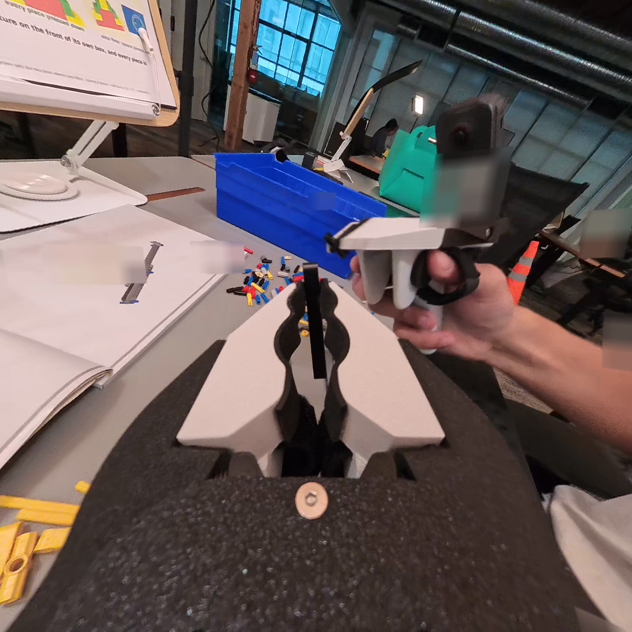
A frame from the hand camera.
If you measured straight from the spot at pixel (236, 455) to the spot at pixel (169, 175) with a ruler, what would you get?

67.3 centimetres

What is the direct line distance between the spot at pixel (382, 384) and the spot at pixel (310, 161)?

127.0 centimetres

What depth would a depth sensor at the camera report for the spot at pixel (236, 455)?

6.0 centimetres

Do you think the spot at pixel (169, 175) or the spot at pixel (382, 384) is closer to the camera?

the spot at pixel (382, 384)

